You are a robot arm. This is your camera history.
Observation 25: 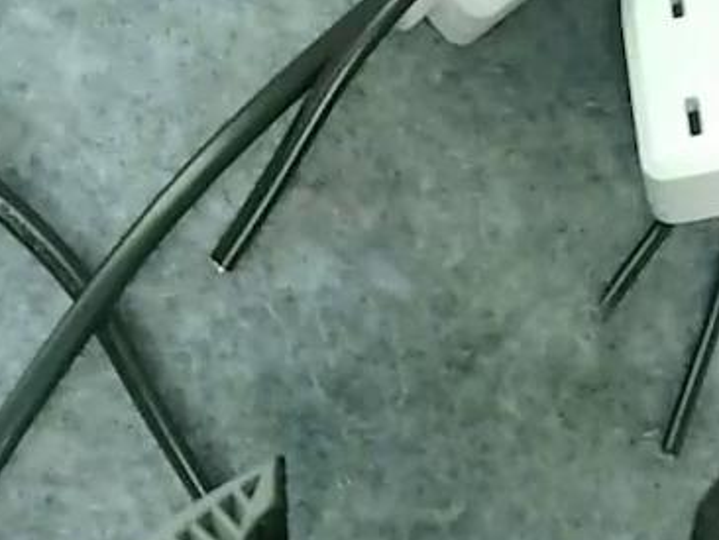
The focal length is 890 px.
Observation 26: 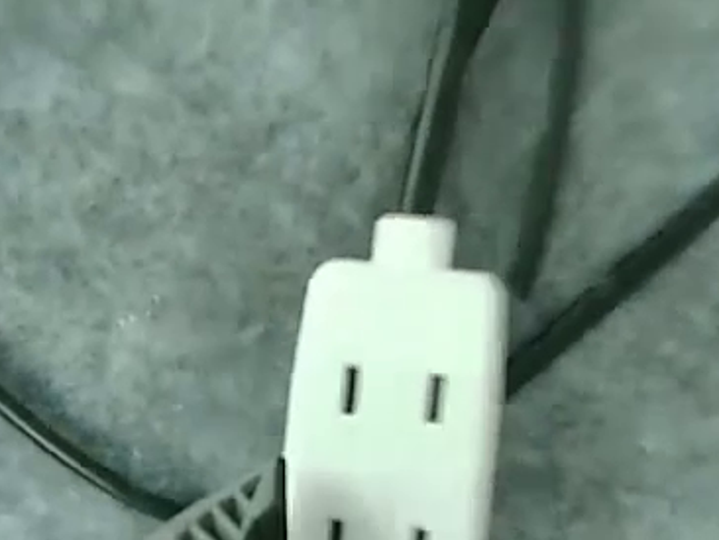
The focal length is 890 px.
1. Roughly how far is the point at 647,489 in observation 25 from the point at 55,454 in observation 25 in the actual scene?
Approximately 0.084 meters.
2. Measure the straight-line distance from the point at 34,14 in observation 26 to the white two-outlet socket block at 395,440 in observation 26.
Approximately 0.077 meters.
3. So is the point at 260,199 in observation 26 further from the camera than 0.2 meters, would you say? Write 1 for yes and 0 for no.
0
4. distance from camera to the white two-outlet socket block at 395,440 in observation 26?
Approximately 0.120 meters.
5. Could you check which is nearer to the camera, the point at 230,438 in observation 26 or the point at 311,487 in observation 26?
The point at 311,487 in observation 26.
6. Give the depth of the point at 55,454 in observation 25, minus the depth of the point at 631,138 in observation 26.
-0.023 meters.
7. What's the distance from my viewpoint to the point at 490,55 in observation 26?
Approximately 0.137 meters.
